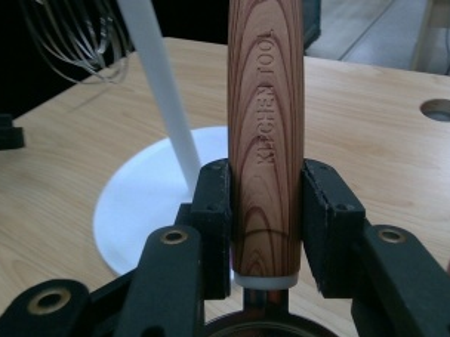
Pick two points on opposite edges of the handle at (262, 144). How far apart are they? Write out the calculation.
Actual size ~ 2.2 cm
Edge pixels: (228, 144), (302, 144)
Size in the image = 302 - 228 = 74 px
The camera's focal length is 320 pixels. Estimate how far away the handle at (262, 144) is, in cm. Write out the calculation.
Distance = focal length * actual size / size in the image = 320 * 2.2 / 74 = 9.5 cm
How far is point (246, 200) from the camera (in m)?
0.09
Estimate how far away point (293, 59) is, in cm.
9.4
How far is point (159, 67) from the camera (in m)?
0.22
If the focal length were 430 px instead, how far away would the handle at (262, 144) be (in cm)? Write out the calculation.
Distance = focal length * actual size / size in the image = 430 * 2.2 / 74 = 12.8 cm
